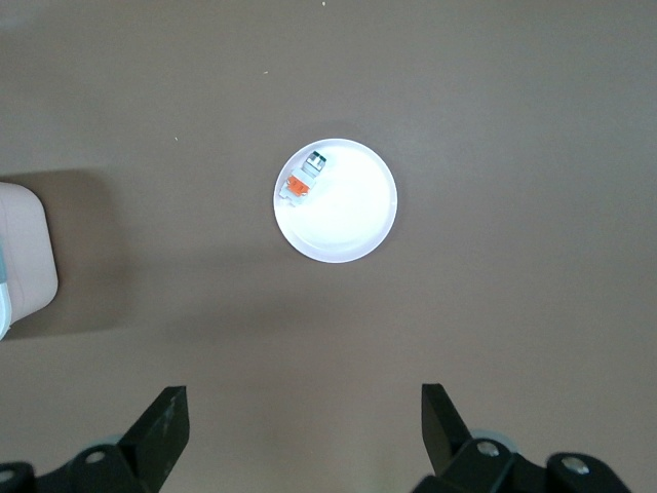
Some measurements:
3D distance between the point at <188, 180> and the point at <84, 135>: 17 cm.
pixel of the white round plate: <349, 211>
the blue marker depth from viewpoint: Not in the image.
